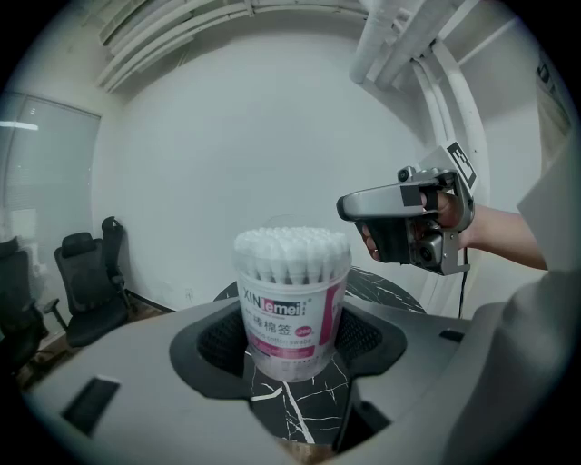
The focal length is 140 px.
(1) What distance is the point at column 268, row 129 from the camera at? Roughly is fine. Say it as you would aloud.
Solution: Thirty inches
(2) Distance of the point at column 265, row 222 from the lens? Roughly is fine. Say it as you would aloud.
Solution: Thirty-four inches
(3) Which of the point at column 284, row 170 and the point at column 176, row 235 is at the front, depth-wise?
Solution: The point at column 284, row 170
(4) Which sits in front relative to the camera, the point at column 290, row 207 or the point at column 191, row 271?
Solution: The point at column 290, row 207
(5) What's the distance to the point at column 292, row 216 from the camera position? Roughly is fine. Say it as you would aloud.
Solution: Thirty-four inches
